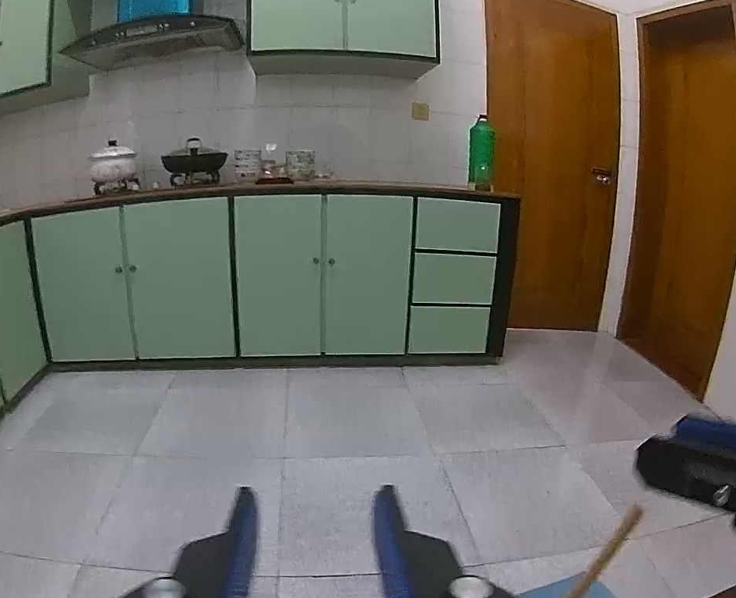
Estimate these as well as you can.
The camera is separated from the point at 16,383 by 1.53 m.
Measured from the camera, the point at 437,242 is 1.95 m away.
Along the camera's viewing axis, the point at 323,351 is 2.04 m out.
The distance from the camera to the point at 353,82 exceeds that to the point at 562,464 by 0.79 m.
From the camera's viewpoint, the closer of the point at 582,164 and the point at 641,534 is the point at 641,534.
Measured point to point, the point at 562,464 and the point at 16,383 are 2.09 m apart.
